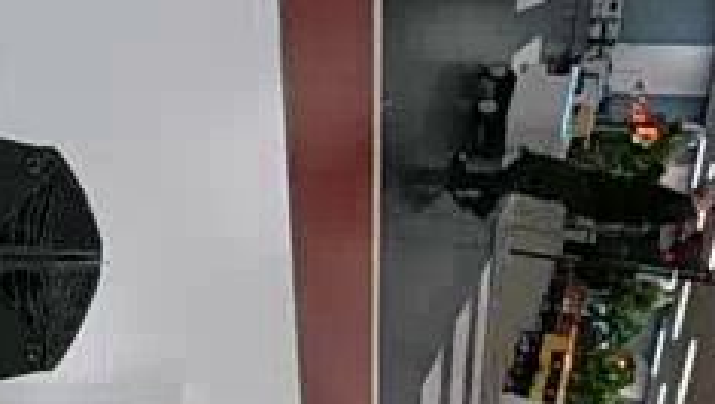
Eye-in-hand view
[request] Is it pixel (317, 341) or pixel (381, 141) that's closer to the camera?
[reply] Pixel (317, 341) sits closer.
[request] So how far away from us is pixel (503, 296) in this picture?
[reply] Pixel (503, 296) sits about 25.5 feet away.
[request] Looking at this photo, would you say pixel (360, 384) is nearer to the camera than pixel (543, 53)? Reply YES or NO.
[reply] YES
